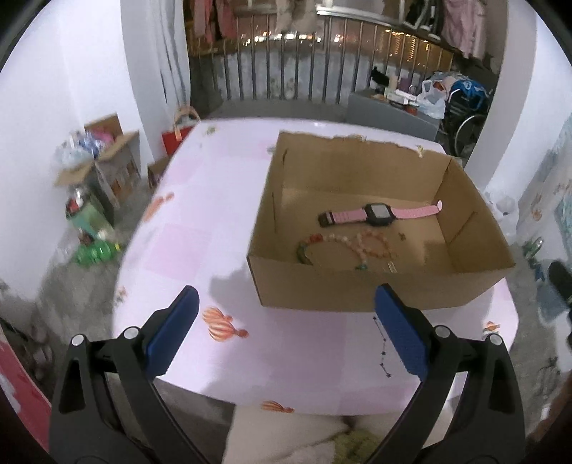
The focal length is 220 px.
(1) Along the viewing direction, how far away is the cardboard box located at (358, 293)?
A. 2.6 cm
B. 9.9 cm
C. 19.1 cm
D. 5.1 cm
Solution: C
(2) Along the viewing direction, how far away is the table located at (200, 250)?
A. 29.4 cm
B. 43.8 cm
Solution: A
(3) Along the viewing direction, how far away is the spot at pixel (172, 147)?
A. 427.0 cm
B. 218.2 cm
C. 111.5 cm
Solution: C
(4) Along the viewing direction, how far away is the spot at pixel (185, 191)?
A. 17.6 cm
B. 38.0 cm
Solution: B
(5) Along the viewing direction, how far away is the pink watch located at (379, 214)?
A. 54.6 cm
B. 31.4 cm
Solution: B
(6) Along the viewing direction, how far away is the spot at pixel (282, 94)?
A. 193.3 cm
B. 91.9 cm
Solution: A
